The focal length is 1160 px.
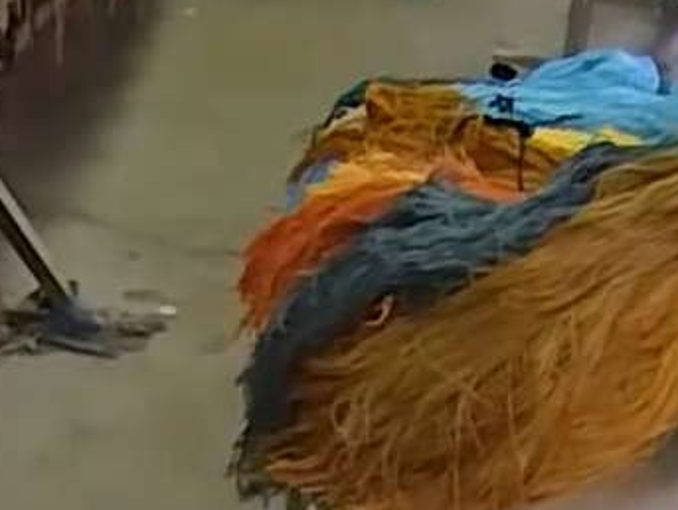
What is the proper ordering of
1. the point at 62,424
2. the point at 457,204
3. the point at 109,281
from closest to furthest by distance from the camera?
the point at 457,204 → the point at 62,424 → the point at 109,281

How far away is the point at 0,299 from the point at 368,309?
1.201 meters

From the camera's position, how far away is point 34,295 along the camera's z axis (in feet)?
5.609

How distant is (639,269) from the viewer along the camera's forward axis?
593 mm

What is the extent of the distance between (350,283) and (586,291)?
12.6 centimetres

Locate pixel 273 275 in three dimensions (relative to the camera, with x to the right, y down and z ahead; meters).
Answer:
(-0.042, 0.014, 0.769)

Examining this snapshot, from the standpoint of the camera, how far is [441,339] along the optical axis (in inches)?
23.26

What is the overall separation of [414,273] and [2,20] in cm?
104.5

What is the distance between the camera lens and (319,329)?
0.631 metres

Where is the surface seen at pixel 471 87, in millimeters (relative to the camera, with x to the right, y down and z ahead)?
(109, -138, 950)

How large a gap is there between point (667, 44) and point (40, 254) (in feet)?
5.704

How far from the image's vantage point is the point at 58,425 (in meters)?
1.590

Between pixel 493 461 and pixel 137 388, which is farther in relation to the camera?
pixel 137 388

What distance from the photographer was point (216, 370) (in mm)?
1631

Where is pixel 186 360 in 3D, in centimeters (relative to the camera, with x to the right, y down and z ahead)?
(-21.3, 14.9, 166.5)

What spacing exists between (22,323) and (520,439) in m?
1.244

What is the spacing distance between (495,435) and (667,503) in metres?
0.115

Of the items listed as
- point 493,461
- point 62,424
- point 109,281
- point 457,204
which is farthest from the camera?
point 109,281

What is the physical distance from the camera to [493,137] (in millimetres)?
833

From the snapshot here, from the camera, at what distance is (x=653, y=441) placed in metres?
0.608

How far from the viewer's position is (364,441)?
59.1 centimetres

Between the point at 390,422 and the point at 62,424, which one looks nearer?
the point at 390,422

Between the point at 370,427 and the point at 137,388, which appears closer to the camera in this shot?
the point at 370,427
